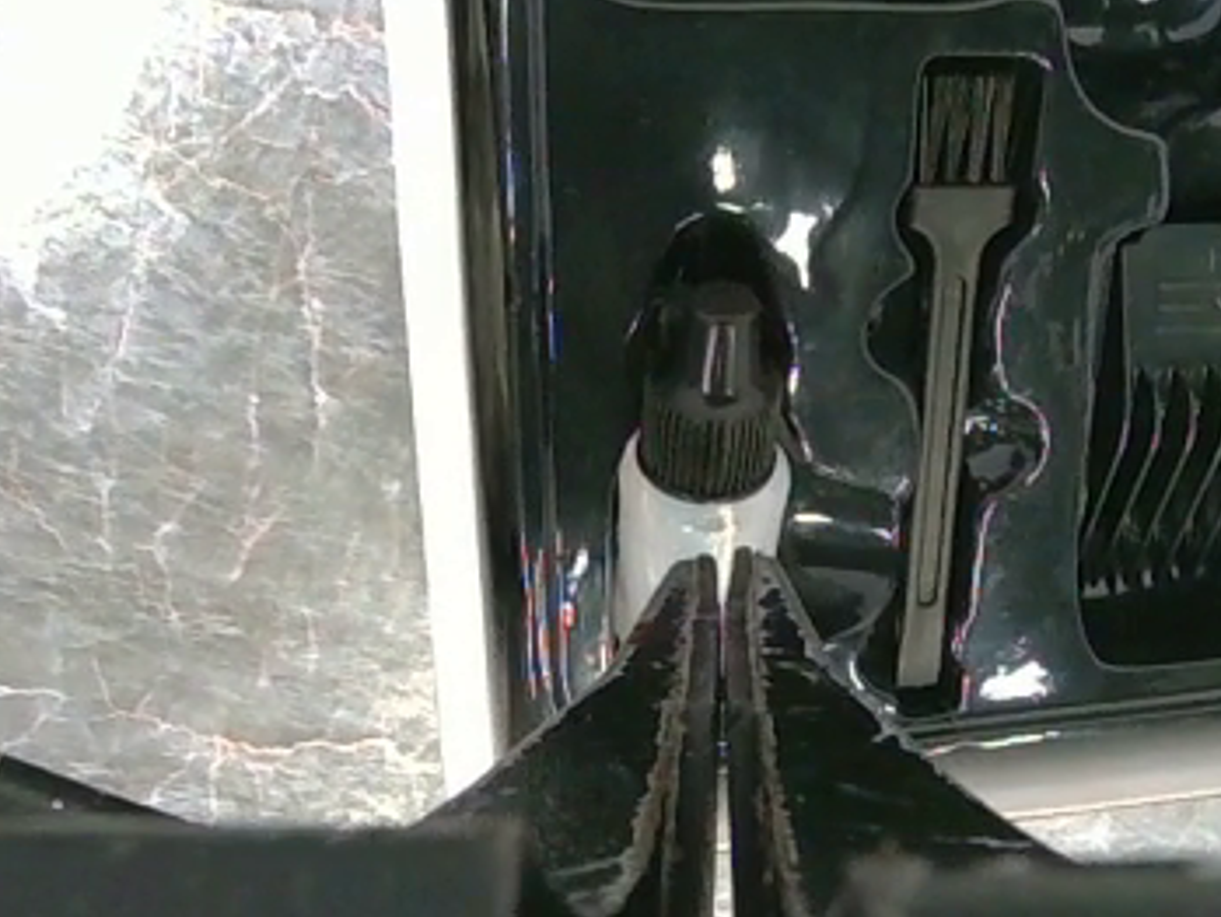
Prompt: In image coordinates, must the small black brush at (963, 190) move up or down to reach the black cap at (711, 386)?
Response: down

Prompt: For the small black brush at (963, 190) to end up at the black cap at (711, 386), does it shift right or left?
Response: left

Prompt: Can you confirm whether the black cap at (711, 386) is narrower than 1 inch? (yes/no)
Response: yes

